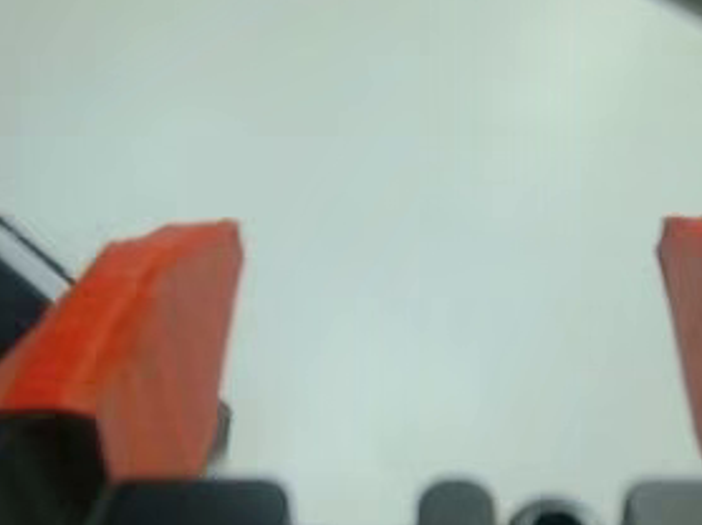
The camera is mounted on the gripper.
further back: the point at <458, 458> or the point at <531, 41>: the point at <531, 41>
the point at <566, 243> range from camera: 328mm
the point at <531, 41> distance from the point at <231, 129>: 227mm
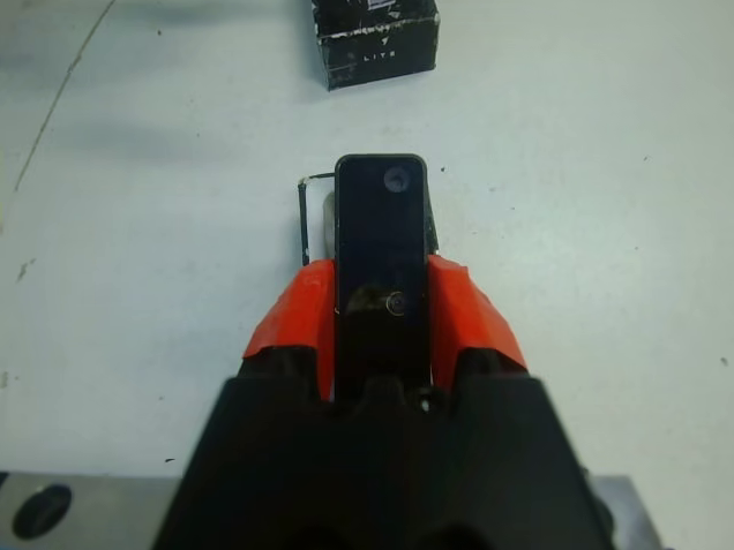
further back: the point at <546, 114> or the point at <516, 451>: the point at <546, 114>
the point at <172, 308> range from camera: 152mm
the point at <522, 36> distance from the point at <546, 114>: 50mm
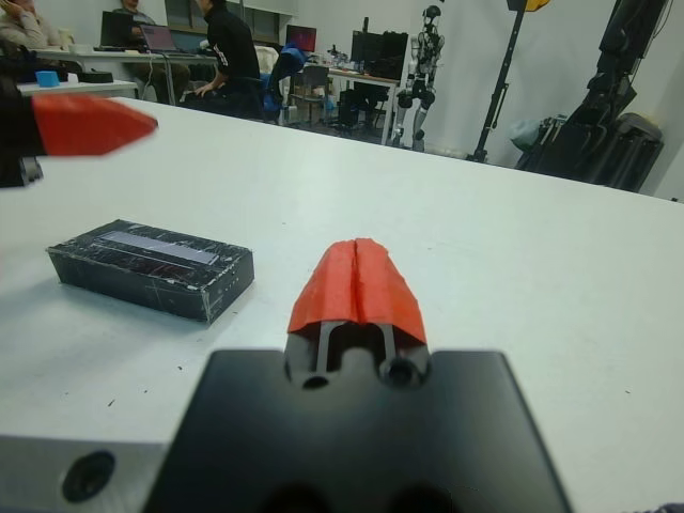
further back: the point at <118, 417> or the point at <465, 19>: the point at <465, 19>
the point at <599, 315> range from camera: 249mm
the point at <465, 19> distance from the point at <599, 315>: 3272mm
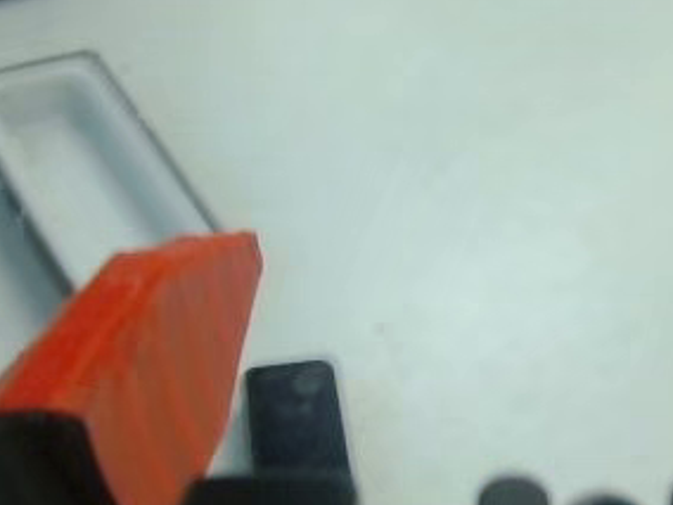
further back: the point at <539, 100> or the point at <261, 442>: the point at <539, 100>
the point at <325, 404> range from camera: 218mm
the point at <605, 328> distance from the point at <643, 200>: 76mm
